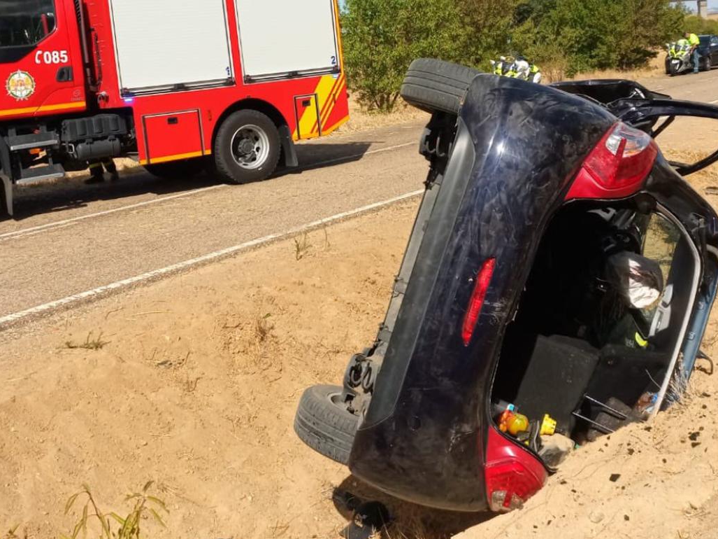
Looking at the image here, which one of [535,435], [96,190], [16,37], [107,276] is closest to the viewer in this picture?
[535,435]

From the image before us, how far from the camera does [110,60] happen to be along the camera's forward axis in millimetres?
11430

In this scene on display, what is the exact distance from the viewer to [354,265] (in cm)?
786

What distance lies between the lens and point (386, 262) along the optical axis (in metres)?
8.06

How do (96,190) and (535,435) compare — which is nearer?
(535,435)

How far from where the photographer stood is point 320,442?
388 centimetres

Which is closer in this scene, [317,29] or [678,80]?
[317,29]

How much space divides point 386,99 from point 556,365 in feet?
66.2

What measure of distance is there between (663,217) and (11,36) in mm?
9120

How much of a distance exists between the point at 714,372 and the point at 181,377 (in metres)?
3.52

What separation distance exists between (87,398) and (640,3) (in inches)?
1394

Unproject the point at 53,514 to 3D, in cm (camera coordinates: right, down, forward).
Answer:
(-180, 145, 512)

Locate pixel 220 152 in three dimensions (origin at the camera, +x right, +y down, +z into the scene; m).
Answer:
(-1.95, -1.64, 12.28)

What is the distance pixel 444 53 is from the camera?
2440 centimetres

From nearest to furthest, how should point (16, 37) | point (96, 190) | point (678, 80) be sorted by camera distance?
point (16, 37)
point (96, 190)
point (678, 80)

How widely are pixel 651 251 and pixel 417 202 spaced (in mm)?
5366

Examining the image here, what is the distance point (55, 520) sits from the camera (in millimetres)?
5103

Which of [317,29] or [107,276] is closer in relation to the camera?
[107,276]

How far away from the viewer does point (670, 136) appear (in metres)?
14.3

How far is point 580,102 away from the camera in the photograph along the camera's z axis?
3.71 m

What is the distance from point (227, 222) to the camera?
9.62m

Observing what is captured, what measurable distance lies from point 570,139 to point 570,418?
1.45m

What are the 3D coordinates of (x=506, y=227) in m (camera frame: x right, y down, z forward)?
(0.59, -0.17, 3.48)
